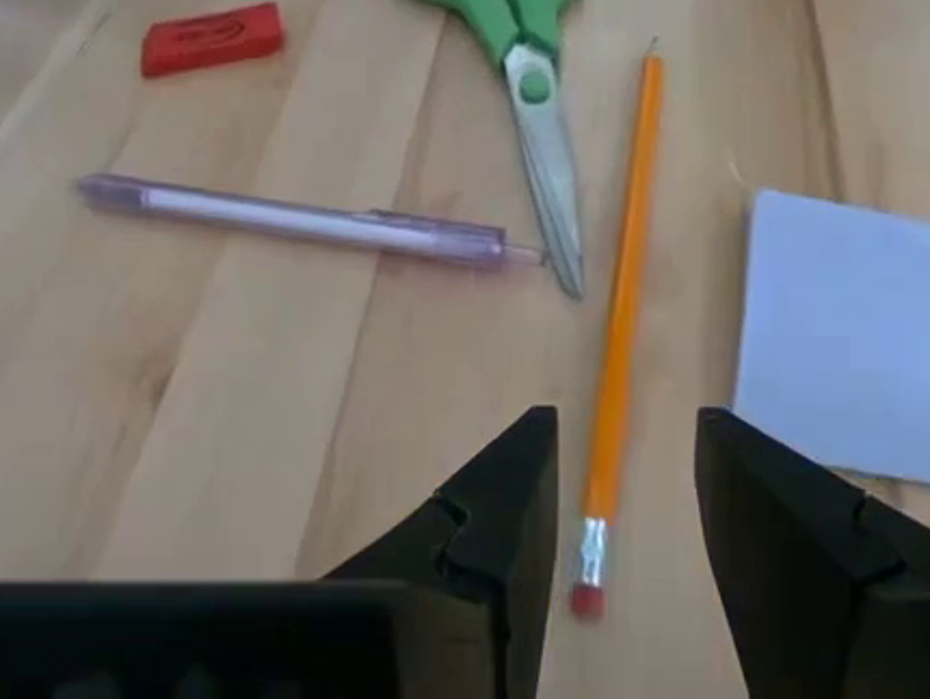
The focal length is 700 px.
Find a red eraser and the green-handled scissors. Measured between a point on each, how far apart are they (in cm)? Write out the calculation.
Red eraser: pixel (210, 40), depth: about 24.8 cm
Green-handled scissors: pixel (509, 3), depth: about 26.3 cm
Gap in the image plane: about 10.7 cm
Depth gap = 26.3 - 24.8 = 1.5 cm
Total distance = sqrt(gap in the image plane^2 + depth gap^2) = sqrt(10.7^2 + 1.5^2) = 10.8 cm
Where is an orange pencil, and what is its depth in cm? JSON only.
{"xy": [613, 392], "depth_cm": 17.8}
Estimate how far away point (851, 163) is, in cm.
22.3
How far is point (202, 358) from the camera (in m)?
0.187
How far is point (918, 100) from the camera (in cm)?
23.9
